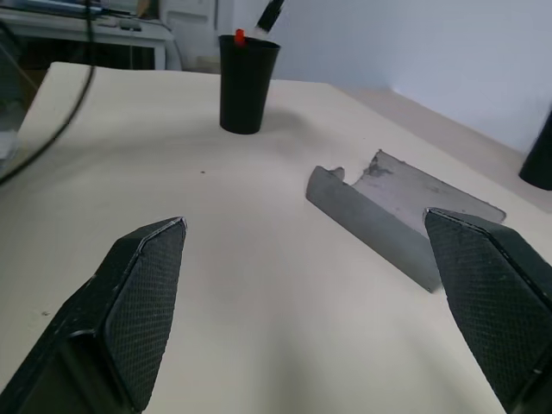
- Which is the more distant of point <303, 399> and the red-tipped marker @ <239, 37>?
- Probably the red-tipped marker @ <239, 37>.
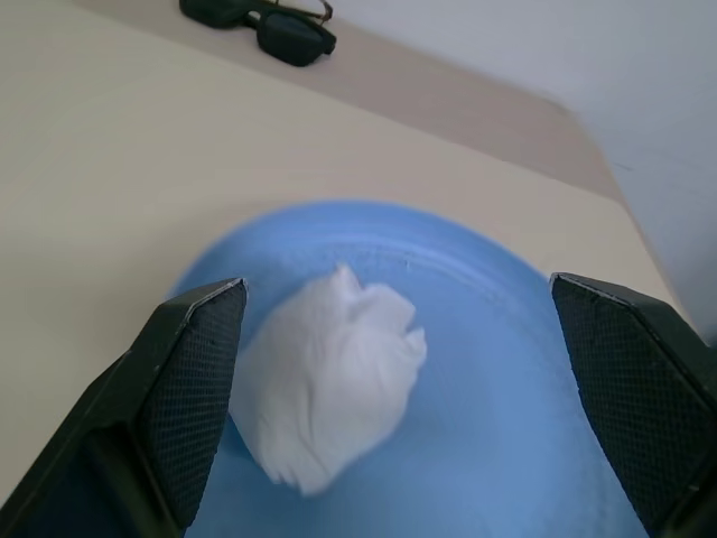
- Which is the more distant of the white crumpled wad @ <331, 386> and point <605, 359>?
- Probably the white crumpled wad @ <331, 386>.
